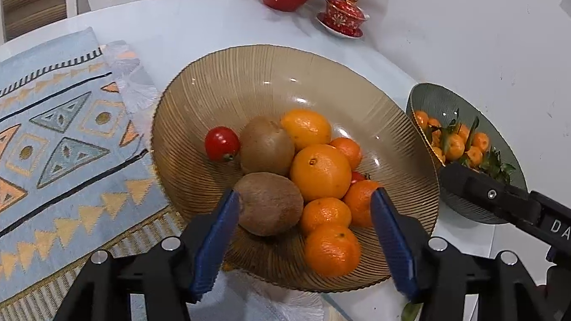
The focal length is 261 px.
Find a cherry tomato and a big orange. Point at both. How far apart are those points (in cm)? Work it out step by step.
Cherry tomato: at (221, 144), depth ≈ 22.3 cm
Big orange: at (321, 172), depth ≈ 22.3 cm
Gap across the image ≈ 9.1 cm
Depth gap = 22.3 - 22.3 = 0.0 cm
Straight-line distance = √(gap across the image² + depth gap²) = √(9.1² + 0.0²) = 9.1 cm
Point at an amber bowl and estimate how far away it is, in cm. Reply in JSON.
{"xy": [227, 77], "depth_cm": 26.8}
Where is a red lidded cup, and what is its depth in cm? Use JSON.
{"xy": [343, 14], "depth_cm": 52.6}
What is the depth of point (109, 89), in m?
0.231
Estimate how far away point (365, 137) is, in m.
0.315
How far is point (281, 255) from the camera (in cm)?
19.5
